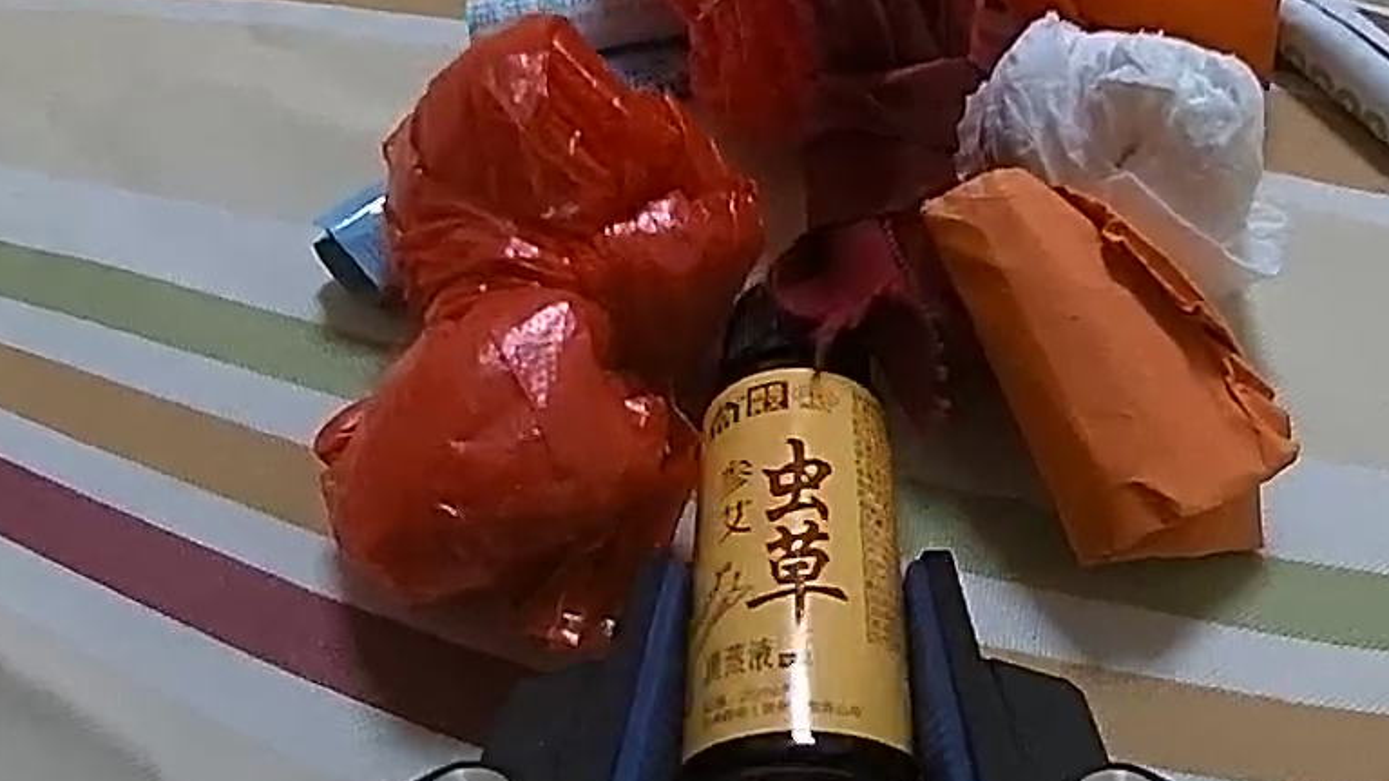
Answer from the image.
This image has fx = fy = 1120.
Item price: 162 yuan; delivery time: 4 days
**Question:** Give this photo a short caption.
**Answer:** Gripper at a bottle among crumpled wrappings

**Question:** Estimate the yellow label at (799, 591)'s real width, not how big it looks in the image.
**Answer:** 2.0 centimetres

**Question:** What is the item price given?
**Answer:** 162 yuan

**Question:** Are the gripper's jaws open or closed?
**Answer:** Open, on either side of the bottle

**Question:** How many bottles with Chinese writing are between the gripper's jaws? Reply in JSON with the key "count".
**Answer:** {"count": 1}

